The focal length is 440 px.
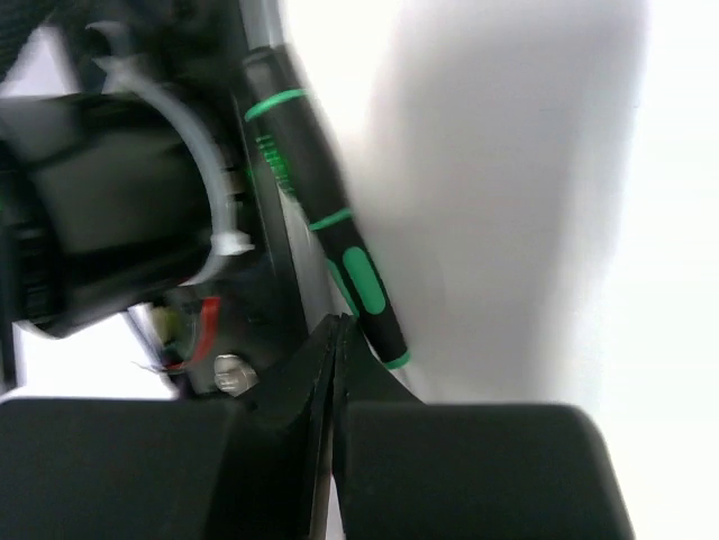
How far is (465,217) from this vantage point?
0.383 ft

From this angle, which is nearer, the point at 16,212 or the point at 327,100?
the point at 16,212

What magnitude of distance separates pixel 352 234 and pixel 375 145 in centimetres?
2.7

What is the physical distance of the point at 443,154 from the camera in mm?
114

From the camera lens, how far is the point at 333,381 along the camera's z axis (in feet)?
0.30

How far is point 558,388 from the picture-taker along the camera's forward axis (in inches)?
4.72

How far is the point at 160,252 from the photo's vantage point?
122 millimetres

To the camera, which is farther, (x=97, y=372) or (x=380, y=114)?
(x=97, y=372)

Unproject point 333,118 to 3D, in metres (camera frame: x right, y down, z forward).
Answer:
(-0.008, -0.046, 0.127)

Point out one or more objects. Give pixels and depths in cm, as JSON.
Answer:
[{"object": "green-and-black screwdriver", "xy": [326, 214], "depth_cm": 13.1}]

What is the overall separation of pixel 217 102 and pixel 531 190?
0.315 ft

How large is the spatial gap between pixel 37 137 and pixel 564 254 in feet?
0.41

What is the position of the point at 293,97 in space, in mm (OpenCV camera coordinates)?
(-19, -51, 124)

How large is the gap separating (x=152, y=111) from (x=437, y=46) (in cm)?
8.1

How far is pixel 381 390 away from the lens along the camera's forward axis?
0.09m

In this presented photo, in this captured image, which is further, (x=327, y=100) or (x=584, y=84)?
(x=327, y=100)

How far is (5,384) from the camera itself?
0.307ft

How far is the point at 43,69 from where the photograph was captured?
0.19m
